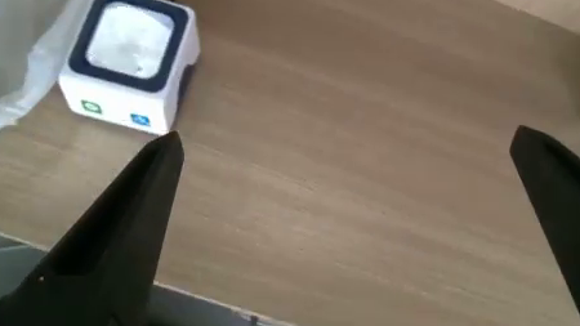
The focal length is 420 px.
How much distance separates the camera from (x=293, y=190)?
0.43 metres

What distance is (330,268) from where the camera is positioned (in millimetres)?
405

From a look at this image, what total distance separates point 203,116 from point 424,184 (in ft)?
0.82

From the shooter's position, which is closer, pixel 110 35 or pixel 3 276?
pixel 110 35

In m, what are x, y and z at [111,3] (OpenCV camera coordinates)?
(-0.164, -0.147, 0.394)

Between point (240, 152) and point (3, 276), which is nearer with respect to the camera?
point (240, 152)

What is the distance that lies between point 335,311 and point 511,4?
466mm

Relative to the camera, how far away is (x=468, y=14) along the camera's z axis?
56.1cm

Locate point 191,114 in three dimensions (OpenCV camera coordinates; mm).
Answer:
(-101, -51, 440)

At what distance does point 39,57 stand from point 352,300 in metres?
0.36

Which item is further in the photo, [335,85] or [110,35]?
[335,85]

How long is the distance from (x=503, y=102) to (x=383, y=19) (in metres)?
0.18

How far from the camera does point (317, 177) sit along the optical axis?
1.436 feet

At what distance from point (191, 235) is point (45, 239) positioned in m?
0.12

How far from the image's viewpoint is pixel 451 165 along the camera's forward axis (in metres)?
0.47

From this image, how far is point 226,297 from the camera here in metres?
0.38

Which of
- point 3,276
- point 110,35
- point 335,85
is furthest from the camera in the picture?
point 3,276

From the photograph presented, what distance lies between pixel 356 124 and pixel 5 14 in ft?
1.25

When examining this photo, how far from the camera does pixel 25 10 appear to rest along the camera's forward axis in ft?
1.47

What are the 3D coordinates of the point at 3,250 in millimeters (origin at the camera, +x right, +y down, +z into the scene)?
(-688, 211, 1038)

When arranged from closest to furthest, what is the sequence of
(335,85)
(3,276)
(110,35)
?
(110,35) < (335,85) < (3,276)

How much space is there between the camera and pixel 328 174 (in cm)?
44.1

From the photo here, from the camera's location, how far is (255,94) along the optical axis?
18.17 inches
